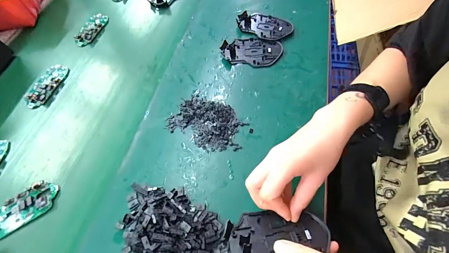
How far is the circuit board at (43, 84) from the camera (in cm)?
46.8
